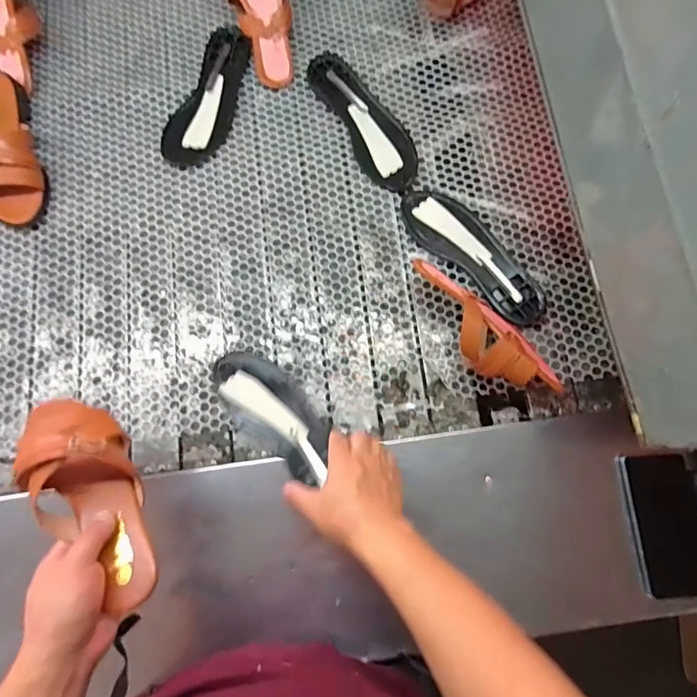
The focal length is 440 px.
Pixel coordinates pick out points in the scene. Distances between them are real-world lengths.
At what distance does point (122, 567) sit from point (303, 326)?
0.349 meters

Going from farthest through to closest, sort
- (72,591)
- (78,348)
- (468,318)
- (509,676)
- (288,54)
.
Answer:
1. (288,54)
2. (78,348)
3. (468,318)
4. (72,591)
5. (509,676)

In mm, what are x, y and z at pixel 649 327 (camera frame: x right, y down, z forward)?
(273, -19, 403)

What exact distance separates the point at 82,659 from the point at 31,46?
0.863 m

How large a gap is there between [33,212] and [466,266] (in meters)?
0.638

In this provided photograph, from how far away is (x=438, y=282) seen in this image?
58.2 cm

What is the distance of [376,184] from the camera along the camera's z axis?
2.203 feet

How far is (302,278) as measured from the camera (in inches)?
25.14

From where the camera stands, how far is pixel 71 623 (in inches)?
13.90

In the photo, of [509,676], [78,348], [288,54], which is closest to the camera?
[509,676]

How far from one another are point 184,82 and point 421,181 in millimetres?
414

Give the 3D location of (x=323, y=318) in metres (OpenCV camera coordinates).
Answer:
(-0.035, -0.042, 0.627)

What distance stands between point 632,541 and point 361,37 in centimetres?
83.1

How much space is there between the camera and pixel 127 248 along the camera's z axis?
647mm

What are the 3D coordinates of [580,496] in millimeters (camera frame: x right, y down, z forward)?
(294, 188, 562)

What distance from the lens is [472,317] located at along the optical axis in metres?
0.547

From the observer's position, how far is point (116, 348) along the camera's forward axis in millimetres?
609

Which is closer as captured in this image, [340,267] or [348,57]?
[340,267]

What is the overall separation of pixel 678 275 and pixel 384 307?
13.65 inches

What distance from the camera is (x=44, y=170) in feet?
2.179

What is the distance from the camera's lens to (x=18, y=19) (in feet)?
2.279

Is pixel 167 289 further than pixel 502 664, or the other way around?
pixel 167 289
